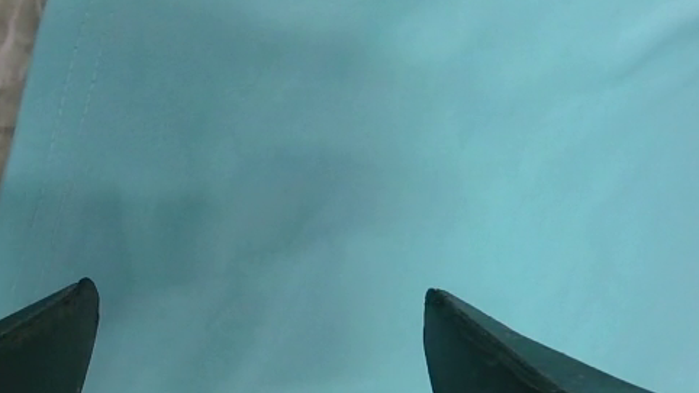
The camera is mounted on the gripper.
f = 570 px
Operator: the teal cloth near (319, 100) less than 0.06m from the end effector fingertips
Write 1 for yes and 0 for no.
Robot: 0
